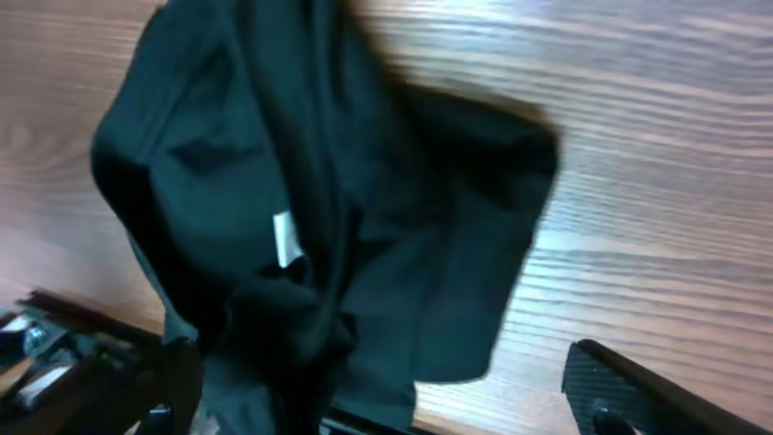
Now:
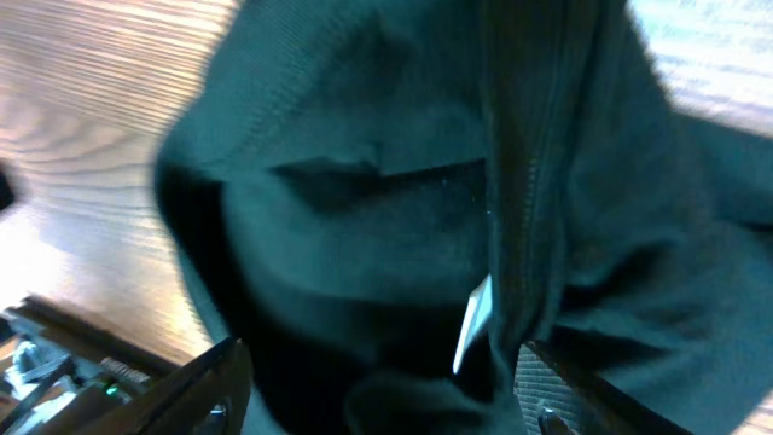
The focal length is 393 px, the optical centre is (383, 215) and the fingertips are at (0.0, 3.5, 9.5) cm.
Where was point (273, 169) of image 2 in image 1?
[171, 152]
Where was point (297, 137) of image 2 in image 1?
[179, 127]
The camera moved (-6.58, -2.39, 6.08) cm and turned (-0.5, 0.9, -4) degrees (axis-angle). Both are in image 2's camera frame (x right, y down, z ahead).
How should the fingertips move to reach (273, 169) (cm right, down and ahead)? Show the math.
In image 1: (171, 152)
Lens distortion: small
Without the rotation = (171, 152) rotated by (0.5, -0.9, 4) degrees = (168, 133)
Shift in x = 168 - 273 = -105 px
Pixels from centre = 168 - 383 = -215 px
Depth = (focal length * move right - pixels from centre * move ahead) / shift = (393 * (-6.58) - (-215) * 6.08) / (-105) = (-2585.94 - (-1307.2)) / (-105) = -1278.74 / (-105) = 12.2 cm
Right of the camera = (x - centre x) * depth / focal length = (273 - 383) * 12.2 / 393 = -3.4 cm
Down from the camera = (y - centre y) * depth / focal length = (169 - 215) * 12.2 / 393 = -1.4 cm
From the fingertips = (right, down, depth) - fingertips = (-3.4, -1.4, 12.2) - (0.0, 3.5, 9.5) = (-3.4, -4.9, 2.7) cm
Would the fingertips close on that exact spot? no
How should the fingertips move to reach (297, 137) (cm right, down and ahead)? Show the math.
In image 1: (179, 127)
Lens distortion: small
Without the rotation = (179, 127) rotated by (0.5, -0.9, 4) degrees = (178, 108)
Shift in x = 178 - 297 = -119 px
Pixels from centre = 178 - 383 = -205 px
Depth = (focal length * move right - pixels from centre * move ahead) / shift = (393 * (-6.58) - (-205) * 6.08) / (-119) = (-2585.94 - (-1246.4)) / (-119) = -1339.54 / (-119) = 11.3 cm
Right of the camera = (x - centre x) * depth / focal length = (297 - 383) * 11.3 / 393 = -2.5 cm
Down from the camera = (y - centre y) * depth / focal length = (137 - 215) * 11.3 / 393 = -2.2 cm
From the fingertips = (right, down, depth) - fingertips = (-2.5, -2.2, 11.3) - (0.0, 3.5, 9.5) = (-2.5, -5.7, 1.8) cm
Would the fingertips close on that exact spot? no
